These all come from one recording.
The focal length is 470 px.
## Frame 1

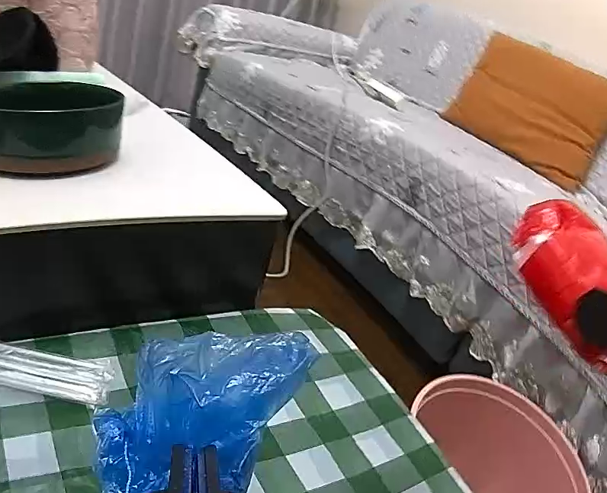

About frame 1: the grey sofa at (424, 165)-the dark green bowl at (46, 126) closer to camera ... the dark green bowl
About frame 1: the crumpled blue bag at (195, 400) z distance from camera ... 113 millimeters
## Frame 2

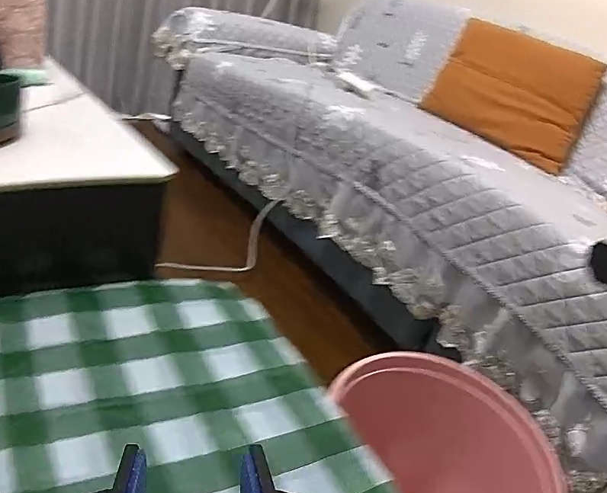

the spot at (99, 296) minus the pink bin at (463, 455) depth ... -120 millimeters
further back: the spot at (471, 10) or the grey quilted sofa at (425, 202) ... the spot at (471, 10)
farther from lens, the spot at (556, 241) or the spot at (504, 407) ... the spot at (556, 241)
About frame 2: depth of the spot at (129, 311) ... 343 millimeters
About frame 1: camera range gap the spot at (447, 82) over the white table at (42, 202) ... 1310 millimeters
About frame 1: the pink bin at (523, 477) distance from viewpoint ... 489 millimeters
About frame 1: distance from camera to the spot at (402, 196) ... 954 millimeters
